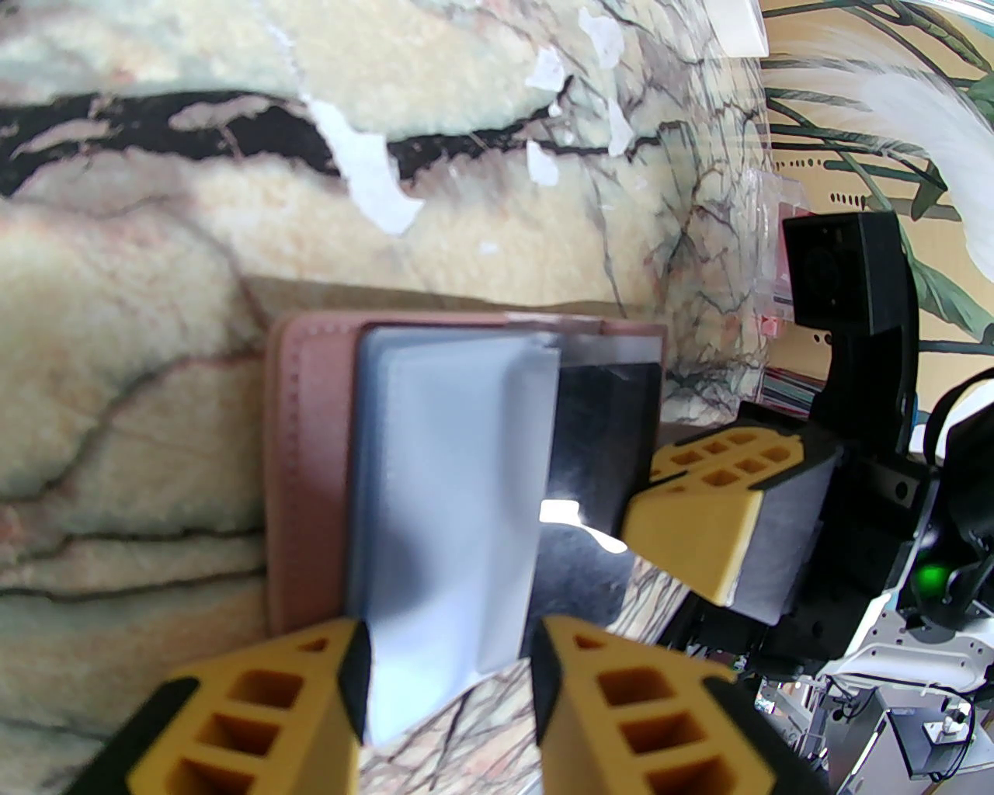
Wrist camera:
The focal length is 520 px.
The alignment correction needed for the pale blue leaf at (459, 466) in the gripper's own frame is 0.8 cm to the right and 2.4 cm up.
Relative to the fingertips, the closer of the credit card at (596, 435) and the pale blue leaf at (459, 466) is the pale blue leaf.
